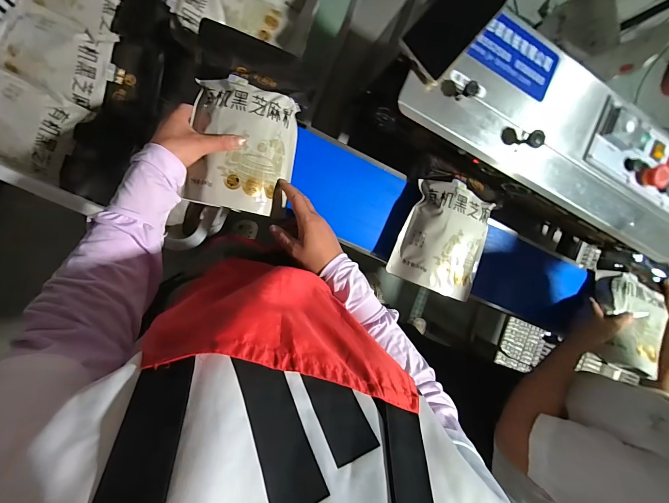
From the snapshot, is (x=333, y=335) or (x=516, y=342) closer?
(x=333, y=335)

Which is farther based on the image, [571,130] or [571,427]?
[571,130]

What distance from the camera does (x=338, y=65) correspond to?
666 millimetres

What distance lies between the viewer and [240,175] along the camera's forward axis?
1.449ft

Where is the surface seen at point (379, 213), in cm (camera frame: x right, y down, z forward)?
(7.9, -6.7, 57.0)

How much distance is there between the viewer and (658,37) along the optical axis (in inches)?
25.03

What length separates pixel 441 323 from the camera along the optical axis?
1.551 meters

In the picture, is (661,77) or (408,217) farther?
(661,77)

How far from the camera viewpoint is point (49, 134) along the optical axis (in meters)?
0.496

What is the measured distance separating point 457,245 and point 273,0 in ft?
1.699

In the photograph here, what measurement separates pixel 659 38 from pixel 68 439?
103.4 cm

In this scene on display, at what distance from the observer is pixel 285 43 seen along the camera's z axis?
0.552 meters

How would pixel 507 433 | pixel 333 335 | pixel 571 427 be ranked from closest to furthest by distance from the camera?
1. pixel 333 335
2. pixel 571 427
3. pixel 507 433

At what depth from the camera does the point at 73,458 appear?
15.7 centimetres

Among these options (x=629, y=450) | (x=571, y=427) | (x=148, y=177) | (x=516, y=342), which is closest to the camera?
(x=148, y=177)

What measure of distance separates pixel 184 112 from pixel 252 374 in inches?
14.44

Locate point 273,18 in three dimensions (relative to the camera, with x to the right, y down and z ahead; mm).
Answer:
(-100, -381, 534)

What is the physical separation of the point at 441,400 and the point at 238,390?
11.18 inches

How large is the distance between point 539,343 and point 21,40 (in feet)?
4.567

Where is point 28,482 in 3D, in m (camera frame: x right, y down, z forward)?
(-0.135, 0.102, 0.143)

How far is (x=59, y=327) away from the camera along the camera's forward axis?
0.983 feet

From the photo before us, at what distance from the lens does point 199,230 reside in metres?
0.549

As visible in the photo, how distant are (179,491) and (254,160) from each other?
0.380 metres
